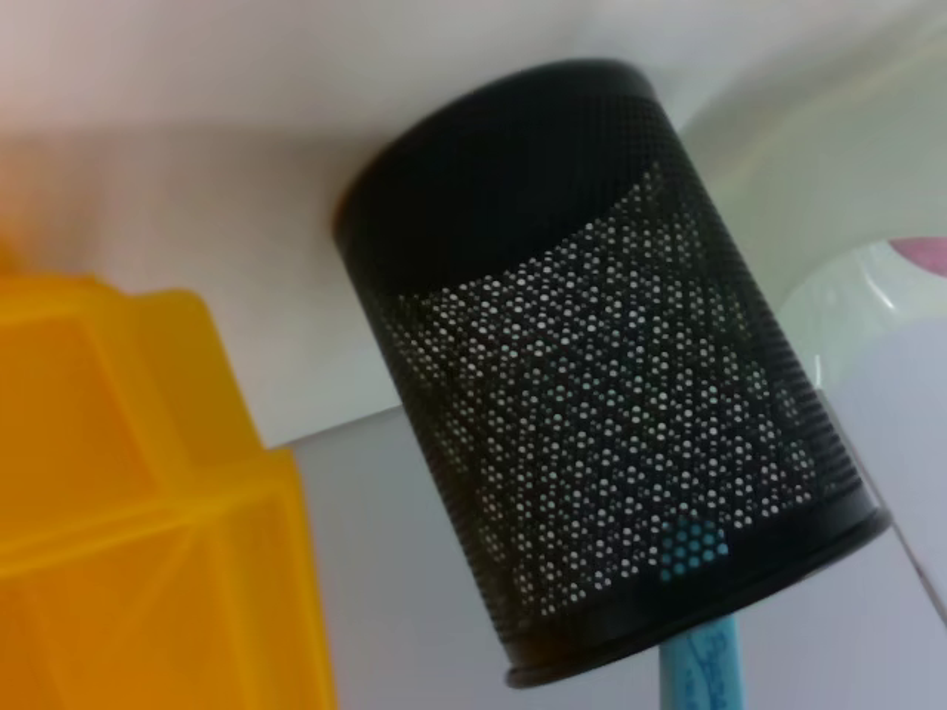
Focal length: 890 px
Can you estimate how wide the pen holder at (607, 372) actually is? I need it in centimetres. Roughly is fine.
About 7 centimetres
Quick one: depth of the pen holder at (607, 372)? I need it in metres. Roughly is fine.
About 0.16 metres
